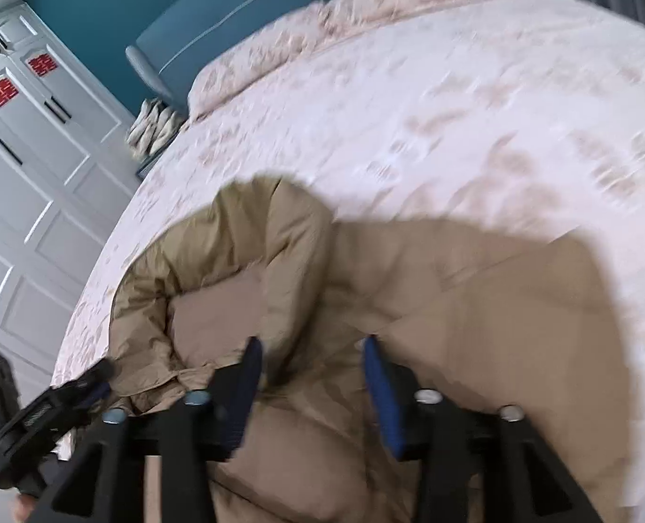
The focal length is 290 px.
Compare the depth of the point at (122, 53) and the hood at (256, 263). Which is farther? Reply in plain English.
Probably the point at (122, 53).
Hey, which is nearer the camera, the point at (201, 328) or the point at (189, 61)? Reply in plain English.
Should be the point at (201, 328).
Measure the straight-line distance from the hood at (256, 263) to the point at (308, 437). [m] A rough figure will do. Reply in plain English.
It's about 0.14 metres.
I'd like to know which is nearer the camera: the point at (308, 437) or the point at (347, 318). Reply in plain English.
Going with the point at (308, 437).
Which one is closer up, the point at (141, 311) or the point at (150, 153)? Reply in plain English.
Going with the point at (141, 311).
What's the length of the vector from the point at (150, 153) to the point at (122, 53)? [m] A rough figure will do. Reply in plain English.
0.73 metres or so.
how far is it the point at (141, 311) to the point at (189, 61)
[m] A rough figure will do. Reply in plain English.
It comes to 1.42 metres.
